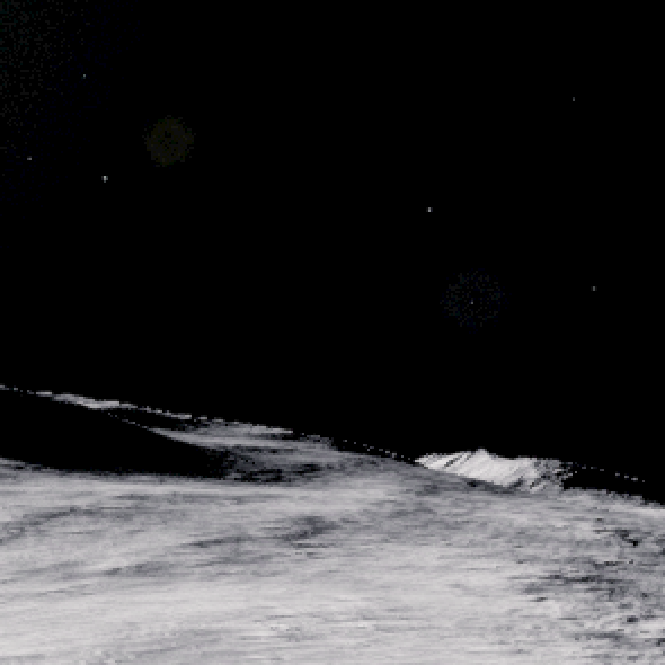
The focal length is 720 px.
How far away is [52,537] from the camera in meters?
45.6

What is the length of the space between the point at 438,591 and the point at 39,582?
17525 millimetres

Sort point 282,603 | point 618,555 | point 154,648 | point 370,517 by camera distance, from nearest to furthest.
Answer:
point 154,648 < point 282,603 < point 618,555 < point 370,517

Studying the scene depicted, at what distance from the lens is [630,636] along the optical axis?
25.4m

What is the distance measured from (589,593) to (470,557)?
425 inches

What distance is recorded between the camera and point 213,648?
20.3m

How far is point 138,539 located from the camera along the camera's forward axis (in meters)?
46.1

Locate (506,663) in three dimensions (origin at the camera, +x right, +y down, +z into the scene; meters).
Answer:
(3.87, 7.29, 18.20)

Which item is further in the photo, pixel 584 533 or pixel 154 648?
pixel 584 533

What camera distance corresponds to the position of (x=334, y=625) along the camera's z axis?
80.9 ft

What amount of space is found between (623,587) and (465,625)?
20.5m

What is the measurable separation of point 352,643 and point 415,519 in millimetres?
46776

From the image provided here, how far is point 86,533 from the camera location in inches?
1871

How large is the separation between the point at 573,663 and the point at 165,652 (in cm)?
980

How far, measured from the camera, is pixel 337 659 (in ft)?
60.6

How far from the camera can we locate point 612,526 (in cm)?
7770

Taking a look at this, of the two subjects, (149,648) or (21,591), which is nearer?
(149,648)

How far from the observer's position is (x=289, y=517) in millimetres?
60741

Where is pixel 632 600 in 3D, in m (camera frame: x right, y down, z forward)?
(13.92, 12.08, 37.31)

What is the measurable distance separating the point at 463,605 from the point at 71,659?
55.0ft

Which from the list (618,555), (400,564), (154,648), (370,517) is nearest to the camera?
(154,648)

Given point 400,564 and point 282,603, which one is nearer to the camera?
point 282,603

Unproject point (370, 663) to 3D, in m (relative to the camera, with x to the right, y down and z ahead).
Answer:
(0.77, 7.16, 17.71)
